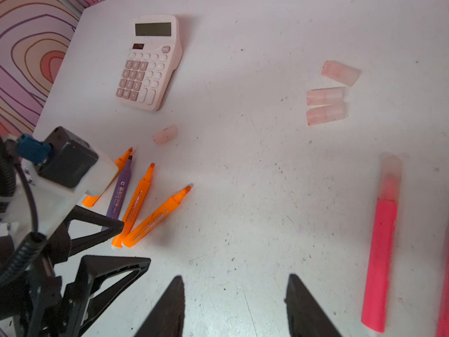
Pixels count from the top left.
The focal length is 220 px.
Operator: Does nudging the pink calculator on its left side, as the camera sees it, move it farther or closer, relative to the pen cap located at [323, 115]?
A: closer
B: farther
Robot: A
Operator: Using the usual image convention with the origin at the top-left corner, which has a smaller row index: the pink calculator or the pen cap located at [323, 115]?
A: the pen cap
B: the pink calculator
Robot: B
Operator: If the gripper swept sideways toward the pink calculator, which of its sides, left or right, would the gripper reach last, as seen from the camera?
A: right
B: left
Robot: B
